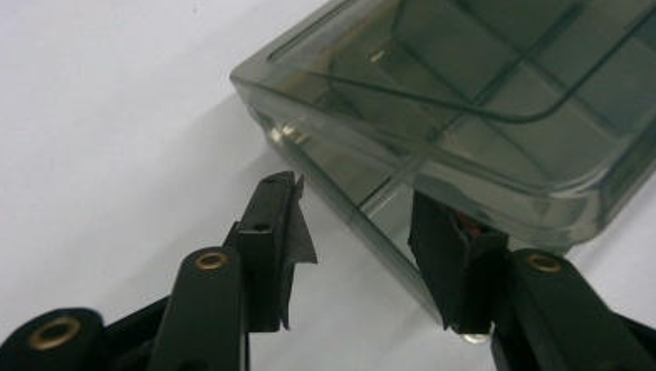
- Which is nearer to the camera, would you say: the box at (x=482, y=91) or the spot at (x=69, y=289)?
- The spot at (x=69, y=289), by the look of it.
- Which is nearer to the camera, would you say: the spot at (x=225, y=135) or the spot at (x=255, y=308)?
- The spot at (x=255, y=308), by the look of it.
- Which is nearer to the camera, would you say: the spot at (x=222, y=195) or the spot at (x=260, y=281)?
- The spot at (x=260, y=281), by the look of it.
